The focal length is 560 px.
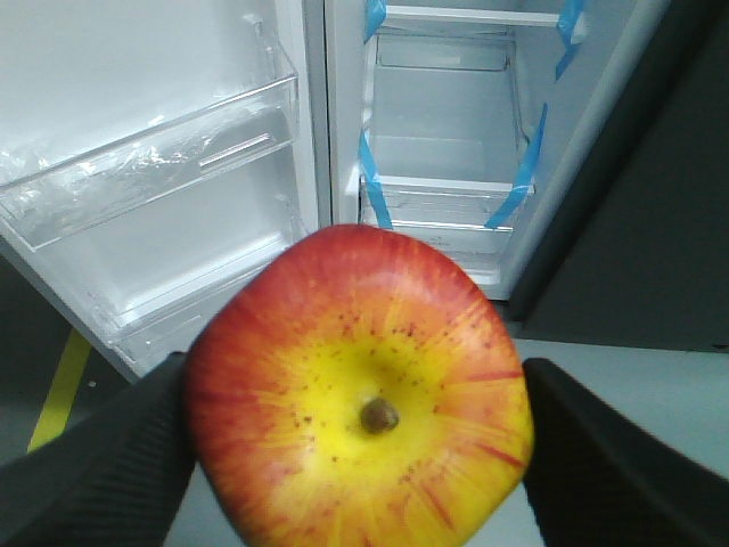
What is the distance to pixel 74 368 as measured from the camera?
1176 mm

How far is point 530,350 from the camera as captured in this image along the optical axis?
1195 millimetres

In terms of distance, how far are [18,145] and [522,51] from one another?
0.900 metres

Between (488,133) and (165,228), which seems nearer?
(165,228)

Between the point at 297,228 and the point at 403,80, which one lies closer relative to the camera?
the point at 297,228

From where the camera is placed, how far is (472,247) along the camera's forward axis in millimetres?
1109

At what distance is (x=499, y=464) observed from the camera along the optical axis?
0.100 m

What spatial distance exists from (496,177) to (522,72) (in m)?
0.215

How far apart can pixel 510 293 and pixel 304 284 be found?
3.671 feet

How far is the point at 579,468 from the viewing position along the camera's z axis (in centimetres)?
9.2

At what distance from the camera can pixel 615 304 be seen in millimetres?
1034

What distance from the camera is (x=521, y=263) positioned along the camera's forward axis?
1.082m

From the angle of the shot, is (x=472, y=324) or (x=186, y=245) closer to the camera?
(x=472, y=324)

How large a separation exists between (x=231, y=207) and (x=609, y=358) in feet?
2.850

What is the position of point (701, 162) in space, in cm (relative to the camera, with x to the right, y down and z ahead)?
(41.7, -11.5, 70.6)

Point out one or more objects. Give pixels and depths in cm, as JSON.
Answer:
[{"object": "shelves", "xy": [444, 182], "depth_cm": 95.9}, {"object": "apple", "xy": [359, 393], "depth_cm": 10.3}]

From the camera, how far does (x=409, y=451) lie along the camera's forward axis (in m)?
0.099

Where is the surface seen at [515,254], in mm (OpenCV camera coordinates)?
(287, 0, 1072)
